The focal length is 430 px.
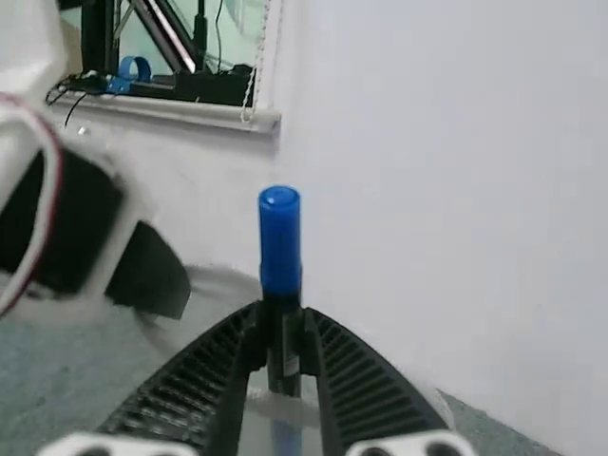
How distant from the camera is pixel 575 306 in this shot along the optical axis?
0.389 metres

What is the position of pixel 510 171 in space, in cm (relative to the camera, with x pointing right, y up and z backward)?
(18.3, 5.3, -39.7)

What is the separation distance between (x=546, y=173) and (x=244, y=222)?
1.397 ft

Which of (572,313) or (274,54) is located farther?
(274,54)

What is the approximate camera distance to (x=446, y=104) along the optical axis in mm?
427

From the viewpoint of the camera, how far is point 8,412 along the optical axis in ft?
1.163

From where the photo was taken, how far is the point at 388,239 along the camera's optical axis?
0.501 metres

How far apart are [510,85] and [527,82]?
1.4 centimetres

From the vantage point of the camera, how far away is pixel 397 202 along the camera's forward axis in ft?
1.581

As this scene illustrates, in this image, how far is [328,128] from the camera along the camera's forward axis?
528 millimetres

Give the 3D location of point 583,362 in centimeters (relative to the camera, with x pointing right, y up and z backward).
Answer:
(25.5, -12.6, -40.3)

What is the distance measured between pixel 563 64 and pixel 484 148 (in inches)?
3.63

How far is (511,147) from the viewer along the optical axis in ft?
1.290

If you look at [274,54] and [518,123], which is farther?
[274,54]

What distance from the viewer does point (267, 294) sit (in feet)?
0.402

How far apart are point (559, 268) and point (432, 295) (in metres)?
0.134

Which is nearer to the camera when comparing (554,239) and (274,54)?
(554,239)

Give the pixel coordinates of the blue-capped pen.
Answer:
(278, 237)
